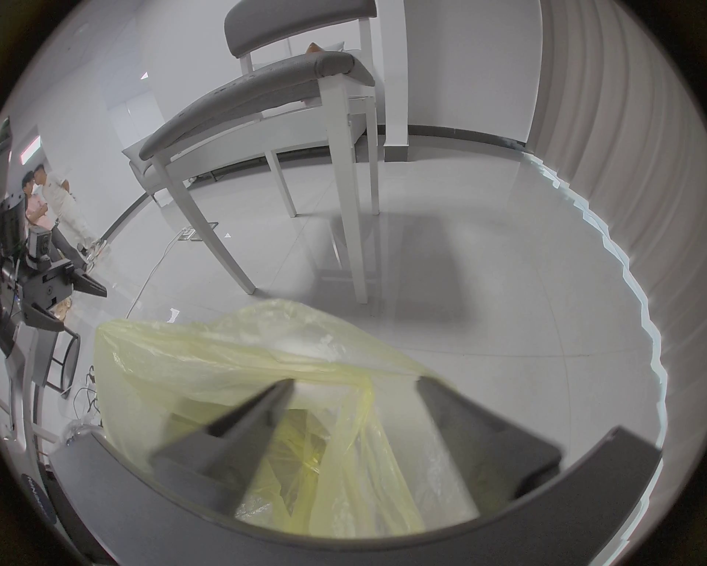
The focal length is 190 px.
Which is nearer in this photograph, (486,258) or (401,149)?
(486,258)

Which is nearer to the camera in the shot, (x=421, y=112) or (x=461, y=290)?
(x=461, y=290)

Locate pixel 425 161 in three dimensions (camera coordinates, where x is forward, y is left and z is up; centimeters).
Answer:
(94.9, -41.5, 70.2)

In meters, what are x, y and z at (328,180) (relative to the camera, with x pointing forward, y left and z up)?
(0.905, 0.127, 0.528)

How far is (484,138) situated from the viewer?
116.2 centimetres

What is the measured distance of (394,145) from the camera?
903 millimetres

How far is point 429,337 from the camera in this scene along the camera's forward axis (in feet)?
1.256

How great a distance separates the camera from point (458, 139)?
1.256 metres

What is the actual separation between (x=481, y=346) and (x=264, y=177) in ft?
4.618

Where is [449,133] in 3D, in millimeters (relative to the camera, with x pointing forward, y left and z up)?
(1232, -798, 1249)

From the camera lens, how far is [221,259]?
1.322ft

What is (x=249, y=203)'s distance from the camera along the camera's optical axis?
876mm

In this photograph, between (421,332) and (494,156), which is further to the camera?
(494,156)

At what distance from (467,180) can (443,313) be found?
76.5 centimetres

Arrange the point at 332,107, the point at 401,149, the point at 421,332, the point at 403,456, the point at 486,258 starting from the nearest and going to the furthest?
the point at 332,107 → the point at 403,456 → the point at 421,332 → the point at 486,258 → the point at 401,149

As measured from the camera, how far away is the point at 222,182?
1232mm

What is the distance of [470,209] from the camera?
25.01 inches

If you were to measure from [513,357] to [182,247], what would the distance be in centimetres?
131.6

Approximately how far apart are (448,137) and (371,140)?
4.497 feet

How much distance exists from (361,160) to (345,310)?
3.227ft

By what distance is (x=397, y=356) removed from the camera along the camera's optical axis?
14.48 inches

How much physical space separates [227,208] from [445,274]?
110.1 cm

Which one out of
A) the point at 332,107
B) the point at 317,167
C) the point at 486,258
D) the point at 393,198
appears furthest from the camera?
the point at 317,167
